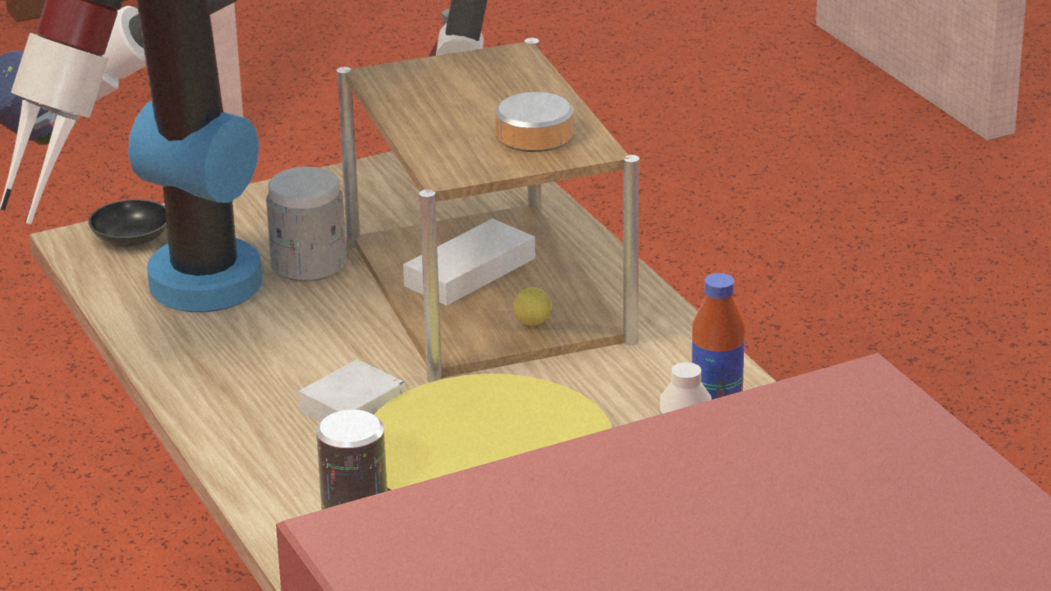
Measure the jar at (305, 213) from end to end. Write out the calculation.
Real size ~ 13.3 cm
Edge pixels: (302, 166), (310, 280)
Size in pixels = sqrt((310 - 302)**2 + (280 - 166)**2) = 114 px
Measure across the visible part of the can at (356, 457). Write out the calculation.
Real size ~ 6.5 cm
Edge pixels: (318, 460), (385, 456)
Size in pixels = sqrt((385 - 318)**2 + (460 - 456)**2) = 67 px
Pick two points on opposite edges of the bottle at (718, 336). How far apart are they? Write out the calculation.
Real size ~ 5.3 cm
Edge pixels: (692, 335), (743, 337)
Size in pixels = sqrt((743 - 692)**2 + (337 - 335)**2) = 51 px
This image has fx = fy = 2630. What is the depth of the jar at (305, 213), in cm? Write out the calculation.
Distance = focal length * real size / size in pixels = 2630 * 13.3 / 114 = 306.8 cm
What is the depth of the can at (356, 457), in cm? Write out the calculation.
Distance = focal length * real size / size in pixels = 2630 * 6.5 / 67 = 255.1 cm
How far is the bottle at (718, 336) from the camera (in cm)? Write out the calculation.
Distance = focal length * real size / size in pixels = 2630 * 5.3 / 51 = 273.3 cm
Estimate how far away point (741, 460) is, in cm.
183.3
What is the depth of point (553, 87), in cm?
297.6
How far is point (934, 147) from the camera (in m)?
4.74
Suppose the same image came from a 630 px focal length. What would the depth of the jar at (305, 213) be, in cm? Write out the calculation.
Distance = focal length * real size / size in pixels = 630 * 13.3 / 114 = 73.5 cm
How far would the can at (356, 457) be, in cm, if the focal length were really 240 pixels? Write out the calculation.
Distance = focal length * real size / size in pixels = 240 * 6.5 / 67 = 23.3 cm
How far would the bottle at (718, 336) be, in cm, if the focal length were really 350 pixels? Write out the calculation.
Distance = focal length * real size / size in pixels = 350 * 5.3 / 51 = 36.4 cm
